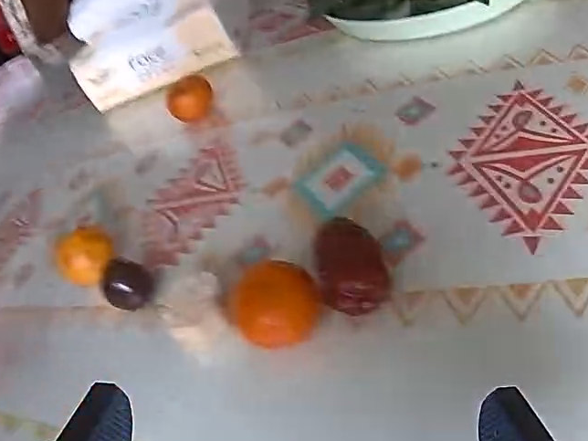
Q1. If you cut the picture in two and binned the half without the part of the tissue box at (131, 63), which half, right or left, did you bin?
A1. right

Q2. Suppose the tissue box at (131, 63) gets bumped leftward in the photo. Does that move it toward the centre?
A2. no

